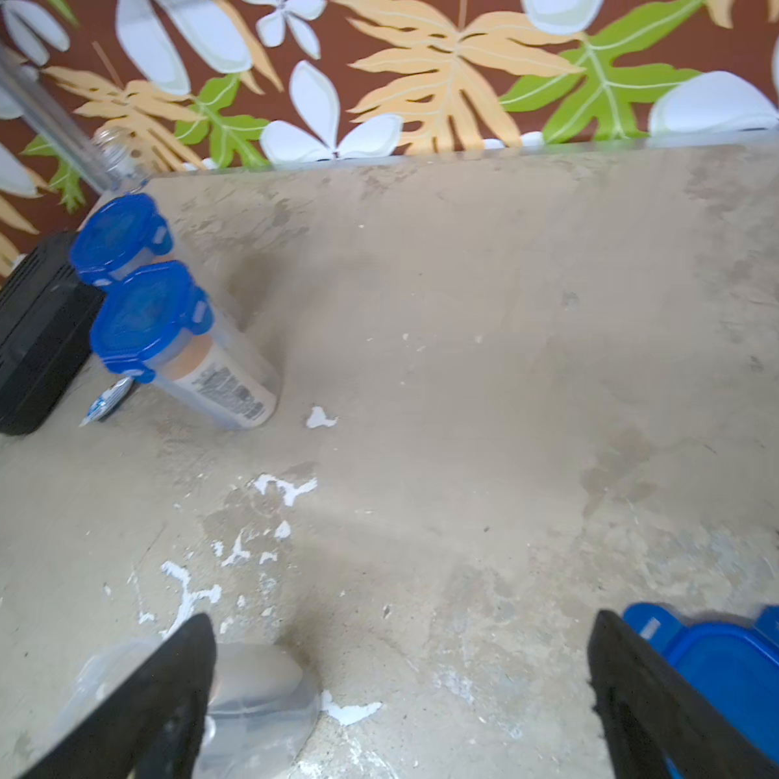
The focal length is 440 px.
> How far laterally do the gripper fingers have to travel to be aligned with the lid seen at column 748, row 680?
19.7 cm right
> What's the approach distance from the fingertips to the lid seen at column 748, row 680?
around 9.1 cm
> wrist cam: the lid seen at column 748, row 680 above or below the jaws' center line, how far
16.0 cm down
